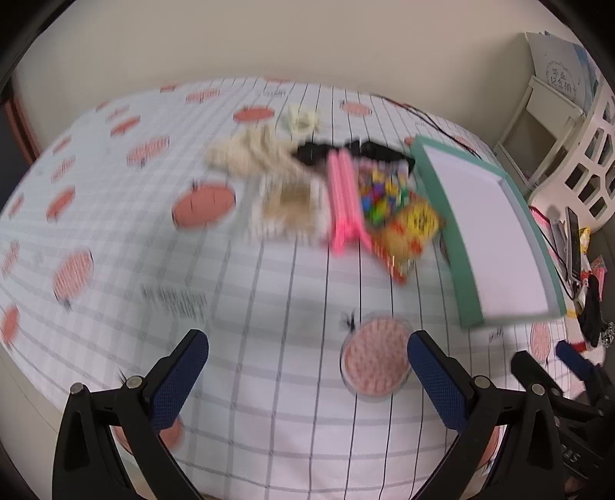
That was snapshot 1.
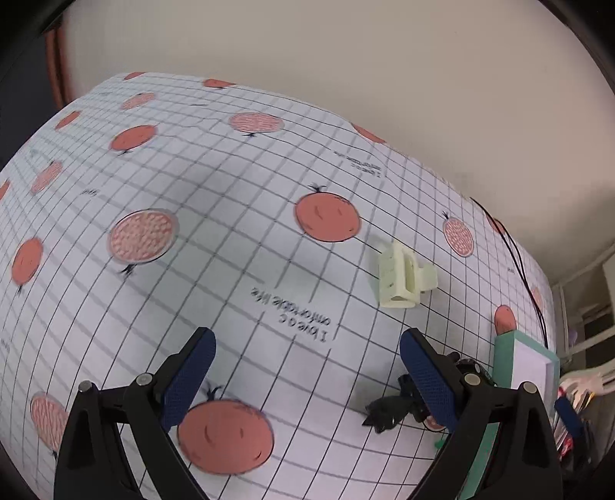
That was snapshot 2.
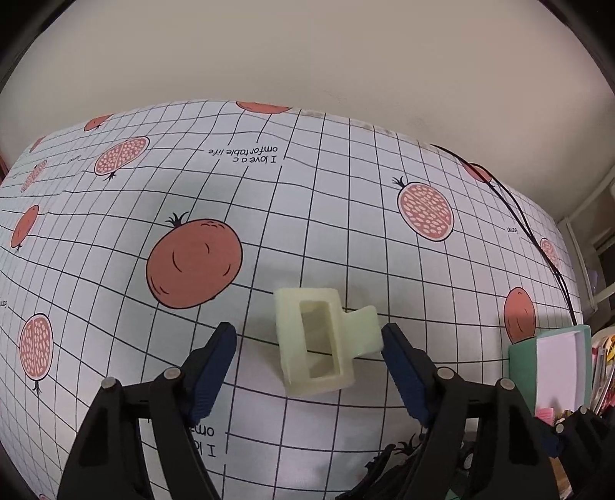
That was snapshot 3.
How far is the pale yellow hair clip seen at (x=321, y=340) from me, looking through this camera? 12.5 centimetres
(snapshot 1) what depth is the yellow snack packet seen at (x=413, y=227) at 19.5 centimetres
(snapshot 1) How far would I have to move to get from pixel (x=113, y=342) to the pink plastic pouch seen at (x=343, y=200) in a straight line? 23.4 centimetres
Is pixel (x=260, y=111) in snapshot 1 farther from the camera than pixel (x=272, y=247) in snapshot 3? yes
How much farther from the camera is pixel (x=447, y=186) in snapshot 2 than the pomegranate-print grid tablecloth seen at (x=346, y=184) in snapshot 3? 13.7 centimetres
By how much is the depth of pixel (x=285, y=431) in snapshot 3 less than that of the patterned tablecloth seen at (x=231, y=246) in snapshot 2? 8.5 centimetres
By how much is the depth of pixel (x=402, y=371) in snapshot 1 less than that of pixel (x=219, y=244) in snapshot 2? 3.1 centimetres
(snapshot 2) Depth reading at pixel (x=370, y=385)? 16.4 centimetres
